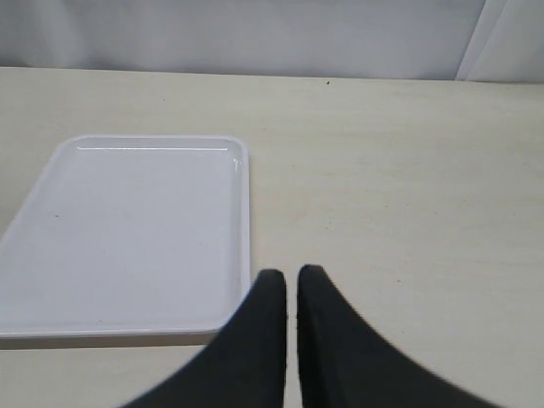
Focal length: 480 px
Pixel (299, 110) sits 62.4 cm from the camera.
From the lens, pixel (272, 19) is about 66.9 cm away.
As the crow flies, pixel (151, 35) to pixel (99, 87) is 11.1 cm.
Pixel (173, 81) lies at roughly 67.9 cm from the camera.
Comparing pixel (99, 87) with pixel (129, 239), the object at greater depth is pixel (99, 87).
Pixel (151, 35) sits 68.5 cm from the camera.
